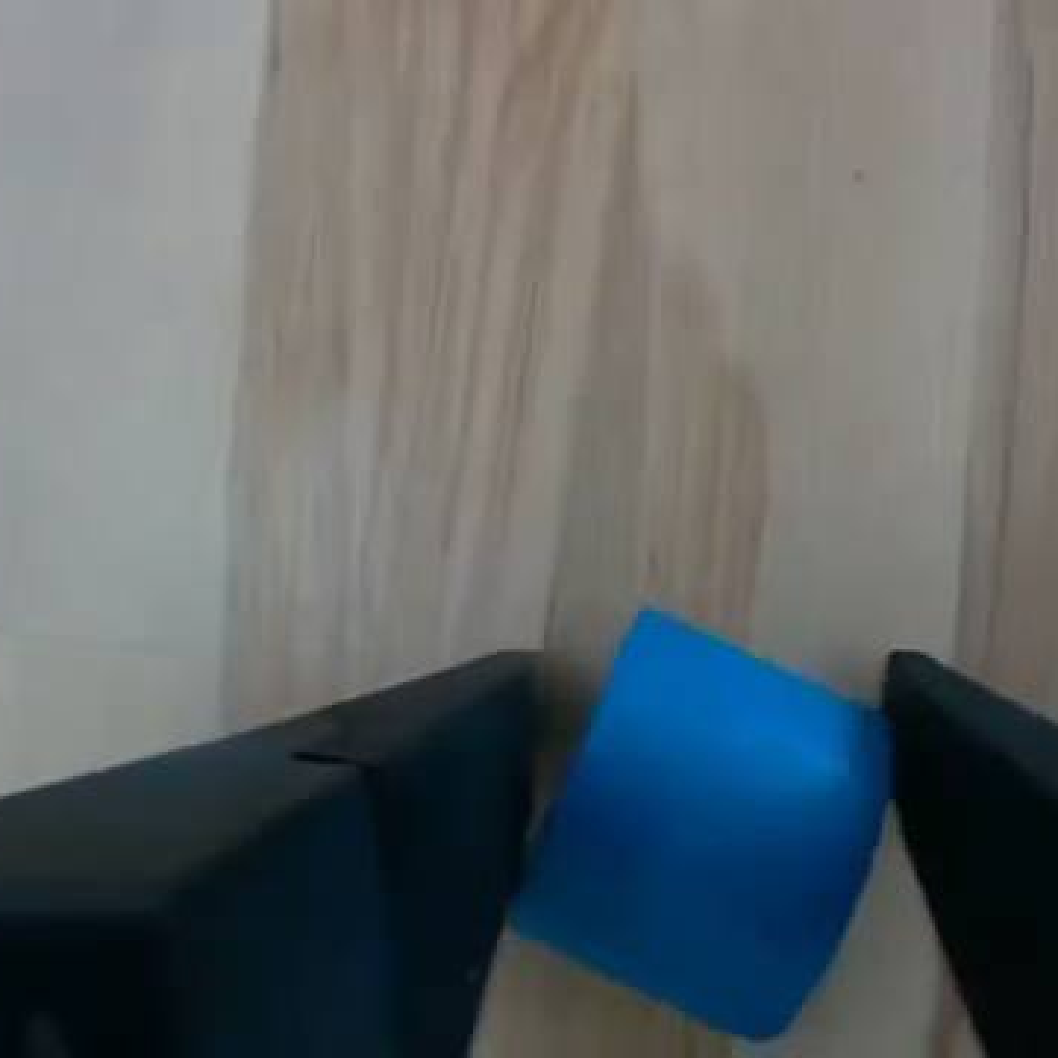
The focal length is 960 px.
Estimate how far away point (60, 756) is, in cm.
10.3
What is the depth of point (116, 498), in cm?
10.5
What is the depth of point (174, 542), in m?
0.104
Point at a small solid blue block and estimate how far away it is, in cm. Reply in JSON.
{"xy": [715, 818], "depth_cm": 8.6}
